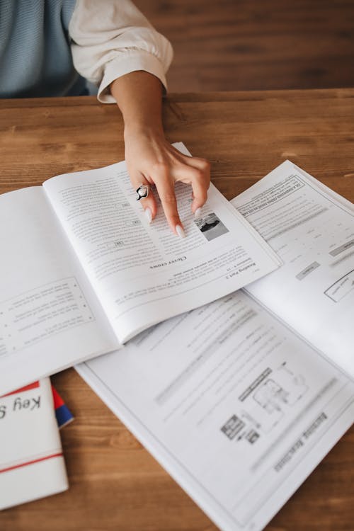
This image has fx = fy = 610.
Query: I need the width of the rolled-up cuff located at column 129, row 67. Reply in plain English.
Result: Around 3.3 inches, I'd say.
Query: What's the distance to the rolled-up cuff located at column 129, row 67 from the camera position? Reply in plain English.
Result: It's 31.4 inches away.
